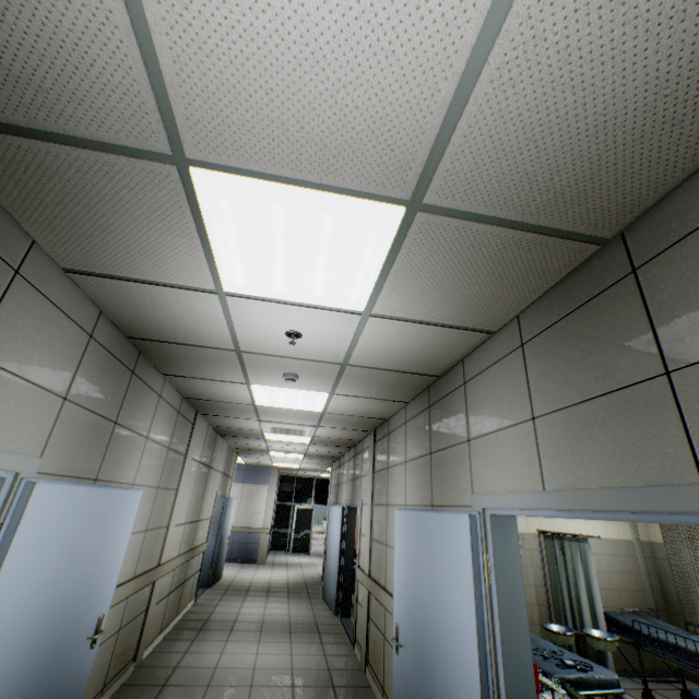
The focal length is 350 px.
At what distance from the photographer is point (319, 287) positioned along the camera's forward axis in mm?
2215

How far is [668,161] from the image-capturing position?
1.30 metres

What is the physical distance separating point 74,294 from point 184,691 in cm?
456

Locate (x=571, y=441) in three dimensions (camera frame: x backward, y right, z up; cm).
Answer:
(-179, 114, -47)

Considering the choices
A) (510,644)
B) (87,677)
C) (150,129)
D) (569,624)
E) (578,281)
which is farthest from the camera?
(569,624)

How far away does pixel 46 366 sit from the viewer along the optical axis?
2.22m

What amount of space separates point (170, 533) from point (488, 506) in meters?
4.78

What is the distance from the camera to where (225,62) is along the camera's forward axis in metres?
1.11

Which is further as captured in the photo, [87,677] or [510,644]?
[87,677]

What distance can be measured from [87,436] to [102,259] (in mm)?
1518

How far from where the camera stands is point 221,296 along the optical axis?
95.1 inches

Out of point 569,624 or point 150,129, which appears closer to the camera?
point 150,129

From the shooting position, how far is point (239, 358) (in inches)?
136

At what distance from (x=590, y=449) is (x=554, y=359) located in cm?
53

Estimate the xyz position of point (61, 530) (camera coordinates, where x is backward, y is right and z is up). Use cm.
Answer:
(-237, -195, -123)

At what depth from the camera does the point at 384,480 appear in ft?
16.7

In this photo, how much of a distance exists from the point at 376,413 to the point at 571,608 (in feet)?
13.1

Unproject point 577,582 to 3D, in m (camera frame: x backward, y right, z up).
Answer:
(-4.96, 3.23, -3.31)

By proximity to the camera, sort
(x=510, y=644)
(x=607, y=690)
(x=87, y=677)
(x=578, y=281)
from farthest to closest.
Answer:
(x=607, y=690), (x=87, y=677), (x=510, y=644), (x=578, y=281)

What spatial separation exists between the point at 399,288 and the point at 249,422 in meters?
4.81

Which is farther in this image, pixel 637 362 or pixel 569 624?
pixel 569 624

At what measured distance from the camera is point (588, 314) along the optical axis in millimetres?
1788

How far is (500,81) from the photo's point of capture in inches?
43.4
